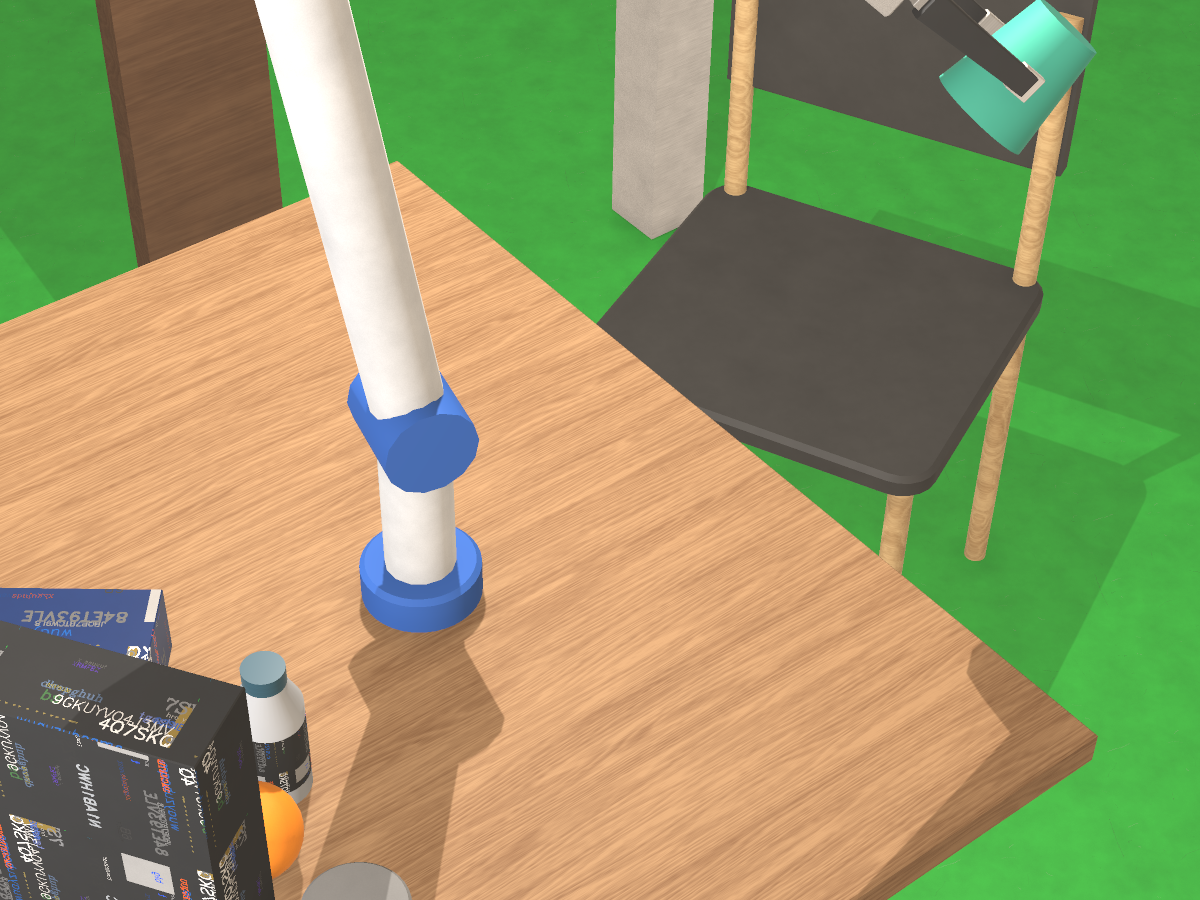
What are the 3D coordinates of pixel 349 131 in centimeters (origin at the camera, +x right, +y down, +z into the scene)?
(-15.1, -19.2, 132.4)

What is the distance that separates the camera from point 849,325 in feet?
8.32

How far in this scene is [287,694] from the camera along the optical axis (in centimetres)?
144.3

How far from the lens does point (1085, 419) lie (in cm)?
312.0

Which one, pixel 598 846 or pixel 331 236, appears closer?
pixel 331 236

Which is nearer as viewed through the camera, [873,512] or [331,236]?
[331,236]

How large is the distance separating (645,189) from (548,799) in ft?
6.48

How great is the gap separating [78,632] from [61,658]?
33.9 centimetres

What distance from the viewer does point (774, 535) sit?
1.70 meters

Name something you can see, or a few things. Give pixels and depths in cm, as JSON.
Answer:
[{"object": "bottle", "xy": [277, 724], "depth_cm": 144.1}]

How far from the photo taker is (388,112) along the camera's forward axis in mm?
3675

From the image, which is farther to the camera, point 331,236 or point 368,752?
point 368,752

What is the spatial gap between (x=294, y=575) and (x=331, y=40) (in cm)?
51.3

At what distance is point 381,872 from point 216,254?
0.79 metres

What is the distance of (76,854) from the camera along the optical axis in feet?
4.07

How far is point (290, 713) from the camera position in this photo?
1445mm

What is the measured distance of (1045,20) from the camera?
1539 millimetres

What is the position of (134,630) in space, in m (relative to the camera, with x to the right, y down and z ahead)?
(-0.326, 0.126, 1.535)
